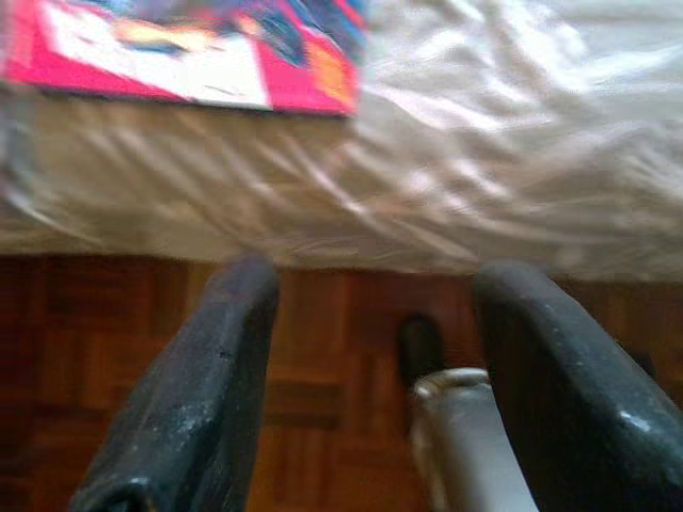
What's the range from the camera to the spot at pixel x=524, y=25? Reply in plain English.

Roughly 276 mm.

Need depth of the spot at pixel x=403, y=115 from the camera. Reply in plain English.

About 276 mm.

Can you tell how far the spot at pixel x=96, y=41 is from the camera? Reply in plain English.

It's about 266 mm away.

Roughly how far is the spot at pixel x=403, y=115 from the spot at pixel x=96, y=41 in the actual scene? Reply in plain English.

approx 201 mm

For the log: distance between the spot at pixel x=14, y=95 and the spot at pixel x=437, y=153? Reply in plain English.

Around 272 mm.

